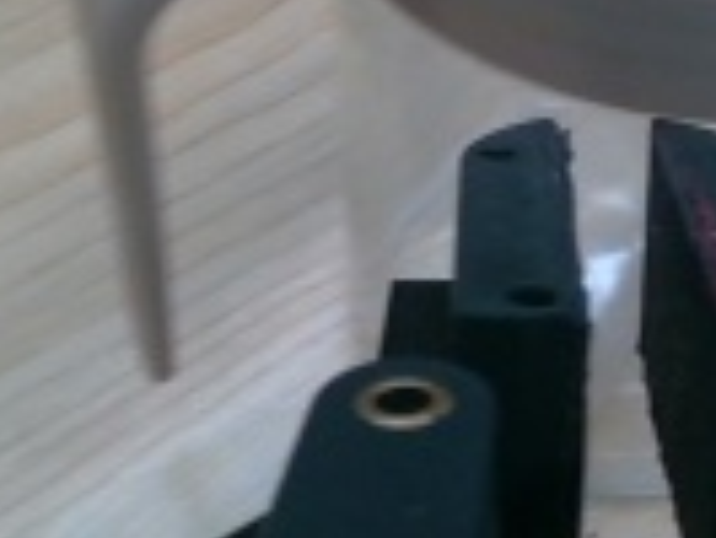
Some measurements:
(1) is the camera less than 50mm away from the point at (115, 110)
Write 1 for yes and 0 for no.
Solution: 0
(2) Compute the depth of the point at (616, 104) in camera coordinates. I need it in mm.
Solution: 94
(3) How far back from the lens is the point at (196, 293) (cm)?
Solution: 18.9
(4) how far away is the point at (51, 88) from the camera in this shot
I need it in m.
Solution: 0.218
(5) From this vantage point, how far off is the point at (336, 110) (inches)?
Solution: 8.4
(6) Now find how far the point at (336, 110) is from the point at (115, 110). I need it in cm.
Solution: 11.0
